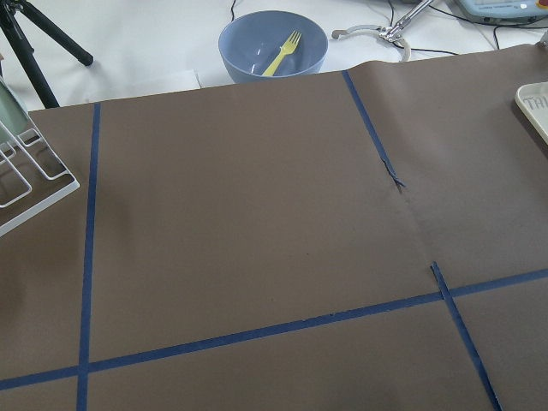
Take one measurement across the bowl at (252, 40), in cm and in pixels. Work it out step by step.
Physical size: about 19.2 cm
Edge pixels: (220, 51), (326, 37)
Size in pixels = sqrt((326 - 220)^2 + (51 - 37)^2) = 107 px
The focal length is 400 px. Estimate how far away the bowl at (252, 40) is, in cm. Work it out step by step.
Distance from the camera = focal length * physical size / size in pixels = 400 * 19.2 / 107 = 71.8 cm
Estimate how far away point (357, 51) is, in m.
0.845
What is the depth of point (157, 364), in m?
0.411
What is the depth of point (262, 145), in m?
0.570
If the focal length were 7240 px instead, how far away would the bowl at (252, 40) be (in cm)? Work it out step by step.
Distance from the camera = focal length * physical size / size in pixels = 7240 * 19.2 / 107 = 1299.1 cm
